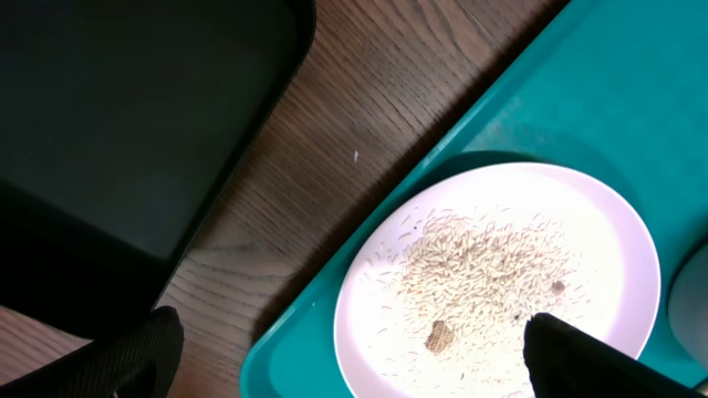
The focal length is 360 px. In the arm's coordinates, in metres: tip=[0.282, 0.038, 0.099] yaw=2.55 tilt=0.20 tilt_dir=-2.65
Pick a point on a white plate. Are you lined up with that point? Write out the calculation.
White plate: pixel (549, 189)
Spot straight below the gripper: (335, 206)
Offset right in the picture: about 0.115 m
Offset up in the picture: about 0.012 m
Picture right, in the arm's axes = (cos(yaw), sin(yaw)) = (cos(2.55), sin(2.55)) = (-0.830, 0.558)
Picture up, in the arm's axes = (-sin(yaw), cos(yaw)) = (-0.558, -0.830)
Move = offset right * picture right + offset up * picture up = 0.115 * (-0.830, 0.558) + 0.012 * (-0.558, -0.830) = (-0.102, 0.054) m
New position = tip + move = (0.282, 0.038) + (-0.102, 0.054) = (0.180, 0.092) m
Distance to move = sqrt((-0.102)^2 + 0.054^2) = 0.115 m
Lined up (within 0.02 m)? 0.115 >= 0.02, so no
